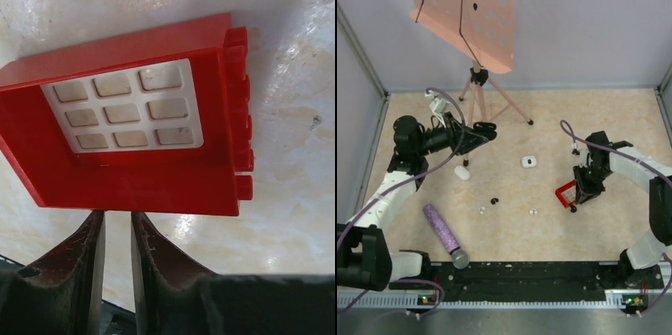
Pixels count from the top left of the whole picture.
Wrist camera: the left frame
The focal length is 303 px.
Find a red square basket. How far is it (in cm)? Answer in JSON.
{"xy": [137, 185], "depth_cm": 13.7}
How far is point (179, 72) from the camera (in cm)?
11.3
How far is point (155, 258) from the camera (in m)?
0.08
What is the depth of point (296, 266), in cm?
17.3
